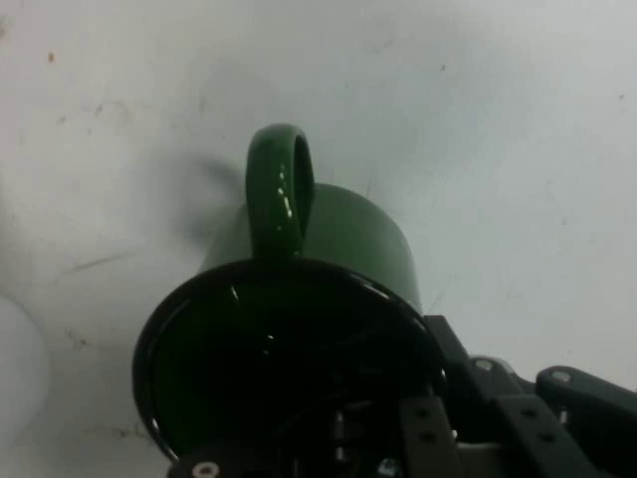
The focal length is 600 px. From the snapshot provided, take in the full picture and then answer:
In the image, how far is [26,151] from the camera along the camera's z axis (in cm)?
26.5

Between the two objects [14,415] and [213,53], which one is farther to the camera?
[14,415]

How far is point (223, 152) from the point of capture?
265 millimetres

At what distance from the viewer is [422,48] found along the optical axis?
0.26 metres

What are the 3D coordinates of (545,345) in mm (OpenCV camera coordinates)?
(108, 51, 289)

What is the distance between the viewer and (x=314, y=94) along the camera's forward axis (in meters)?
0.26

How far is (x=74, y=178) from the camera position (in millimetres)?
267

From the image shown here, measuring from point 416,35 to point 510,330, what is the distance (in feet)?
0.47

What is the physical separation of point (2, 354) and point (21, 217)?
0.212ft

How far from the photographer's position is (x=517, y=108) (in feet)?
0.87

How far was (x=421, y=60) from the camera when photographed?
10.17 inches

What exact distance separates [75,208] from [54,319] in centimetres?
5.4

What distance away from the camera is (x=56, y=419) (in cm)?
29.2

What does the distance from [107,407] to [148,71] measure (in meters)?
0.16

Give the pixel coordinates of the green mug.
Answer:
[348, 239]

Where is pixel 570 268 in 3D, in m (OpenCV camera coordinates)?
(0.117, 0.014, 0.281)
